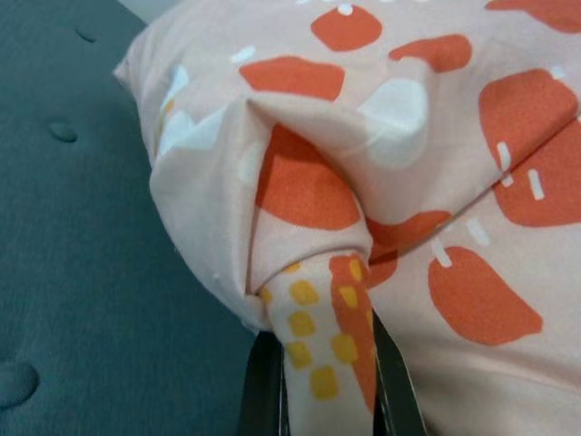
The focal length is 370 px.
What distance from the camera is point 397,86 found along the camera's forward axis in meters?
0.09

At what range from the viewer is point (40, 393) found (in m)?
0.19

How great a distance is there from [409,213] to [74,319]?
222mm

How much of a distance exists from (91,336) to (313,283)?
21.9cm

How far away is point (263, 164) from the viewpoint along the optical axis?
0.07 metres

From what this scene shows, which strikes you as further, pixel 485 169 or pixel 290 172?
pixel 485 169

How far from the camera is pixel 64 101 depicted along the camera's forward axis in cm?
36.0

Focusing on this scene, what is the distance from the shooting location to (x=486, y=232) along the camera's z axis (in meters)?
0.10

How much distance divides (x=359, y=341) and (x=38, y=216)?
0.888 ft

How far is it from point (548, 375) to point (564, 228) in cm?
3.9

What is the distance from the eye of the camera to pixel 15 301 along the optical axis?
0.692 feet

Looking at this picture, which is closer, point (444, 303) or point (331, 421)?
point (331, 421)

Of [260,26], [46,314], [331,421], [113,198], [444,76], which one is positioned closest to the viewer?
[331,421]

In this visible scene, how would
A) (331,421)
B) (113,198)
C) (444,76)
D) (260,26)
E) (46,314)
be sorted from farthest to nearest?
(113,198)
(46,314)
(260,26)
(444,76)
(331,421)

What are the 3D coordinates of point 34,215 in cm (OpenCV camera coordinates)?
(-17.9, -0.1, 25.6)

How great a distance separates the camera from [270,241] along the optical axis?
0.231 ft

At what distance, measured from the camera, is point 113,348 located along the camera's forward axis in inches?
9.27

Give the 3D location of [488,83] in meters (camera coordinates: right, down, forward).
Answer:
(0.054, -0.037, 0.102)

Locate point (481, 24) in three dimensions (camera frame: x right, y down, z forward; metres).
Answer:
(0.056, -0.057, 0.109)

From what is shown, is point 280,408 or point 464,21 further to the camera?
point 464,21

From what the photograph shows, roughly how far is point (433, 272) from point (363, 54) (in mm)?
62

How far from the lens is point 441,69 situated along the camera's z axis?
95 mm

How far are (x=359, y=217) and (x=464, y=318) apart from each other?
4.6cm
